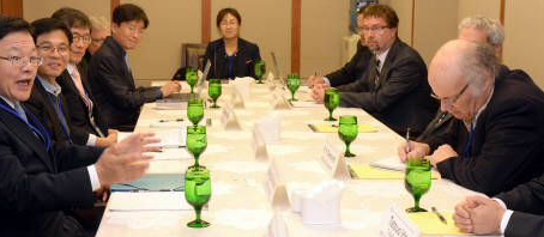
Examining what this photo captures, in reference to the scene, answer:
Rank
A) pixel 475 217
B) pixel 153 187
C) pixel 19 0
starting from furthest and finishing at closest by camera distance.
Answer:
pixel 19 0, pixel 153 187, pixel 475 217

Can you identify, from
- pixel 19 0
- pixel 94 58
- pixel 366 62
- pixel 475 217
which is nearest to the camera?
pixel 475 217

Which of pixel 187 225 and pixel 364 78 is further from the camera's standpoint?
pixel 364 78

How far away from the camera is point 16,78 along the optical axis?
8.40 feet

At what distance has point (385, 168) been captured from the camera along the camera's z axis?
9.38ft

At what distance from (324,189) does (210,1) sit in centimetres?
787

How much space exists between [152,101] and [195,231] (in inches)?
130

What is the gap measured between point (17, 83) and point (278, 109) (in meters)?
2.22

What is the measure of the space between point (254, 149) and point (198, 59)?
17.9ft

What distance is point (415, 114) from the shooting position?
524 centimetres

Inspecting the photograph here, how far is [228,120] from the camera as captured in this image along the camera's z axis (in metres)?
3.76

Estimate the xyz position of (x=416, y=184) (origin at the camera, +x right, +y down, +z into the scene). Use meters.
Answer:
(0.42, 0.19, 2.16)

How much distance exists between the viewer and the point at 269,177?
2426mm

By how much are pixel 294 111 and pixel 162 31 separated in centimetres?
555

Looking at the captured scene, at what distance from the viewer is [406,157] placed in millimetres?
2962

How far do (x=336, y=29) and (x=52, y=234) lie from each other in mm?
7772

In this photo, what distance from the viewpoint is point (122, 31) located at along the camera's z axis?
569 cm

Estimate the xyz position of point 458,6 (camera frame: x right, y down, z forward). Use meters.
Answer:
(2.10, -1.27, 8.39)

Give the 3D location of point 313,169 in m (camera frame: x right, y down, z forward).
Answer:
(0.16, 0.20, 2.83)

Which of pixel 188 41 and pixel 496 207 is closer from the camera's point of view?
pixel 496 207

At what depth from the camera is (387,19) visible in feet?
17.3

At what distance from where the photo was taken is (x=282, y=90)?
18.5 ft

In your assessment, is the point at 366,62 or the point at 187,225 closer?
the point at 187,225
